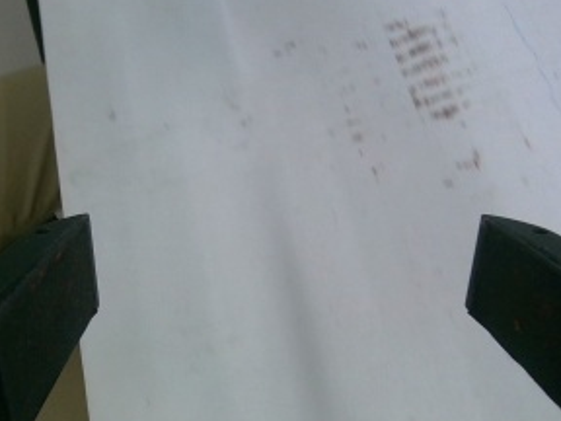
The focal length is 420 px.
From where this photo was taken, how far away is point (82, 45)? Point (82, 45) sits 11 inches from the camera.
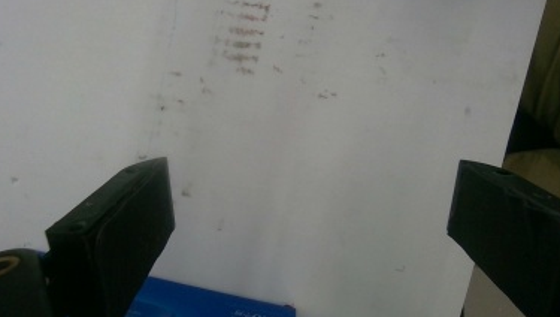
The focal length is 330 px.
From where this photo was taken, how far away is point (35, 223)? Point (35, 223) sits 11 inches from the camera.
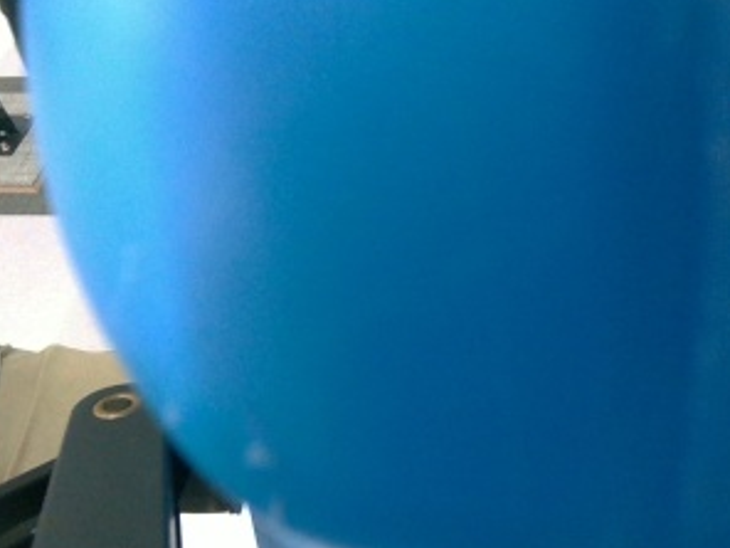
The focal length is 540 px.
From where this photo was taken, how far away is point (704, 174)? Point (704, 174) sits 2 inches from the camera.
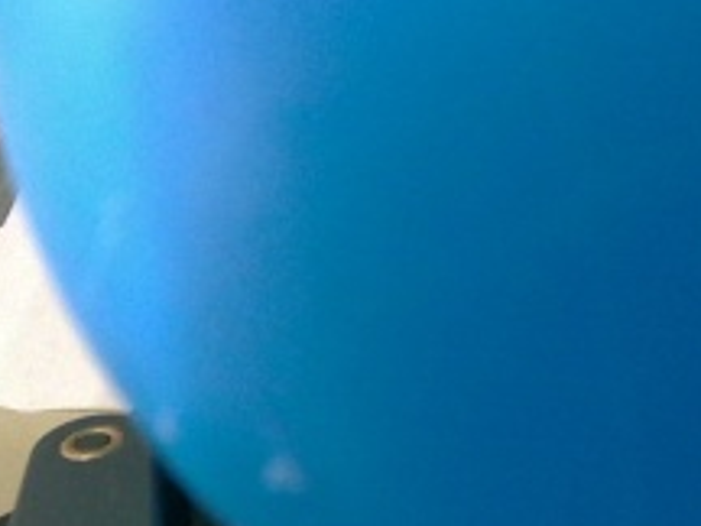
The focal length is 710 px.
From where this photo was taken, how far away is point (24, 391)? Point (24, 391) sits 41 inches from the camera.
